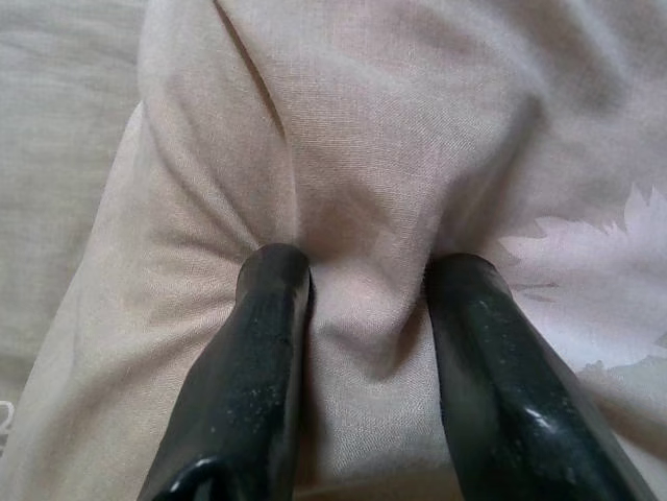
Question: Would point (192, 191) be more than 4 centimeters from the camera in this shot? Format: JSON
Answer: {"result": true}

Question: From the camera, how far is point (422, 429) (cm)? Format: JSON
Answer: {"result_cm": 7.7}

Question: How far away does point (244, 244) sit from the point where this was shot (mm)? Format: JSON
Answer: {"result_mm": 103}

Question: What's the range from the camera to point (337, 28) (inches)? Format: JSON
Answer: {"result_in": 3.4}

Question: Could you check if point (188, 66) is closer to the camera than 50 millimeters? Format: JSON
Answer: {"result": false}

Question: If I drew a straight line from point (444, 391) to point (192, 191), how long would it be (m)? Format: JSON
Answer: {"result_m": 0.073}

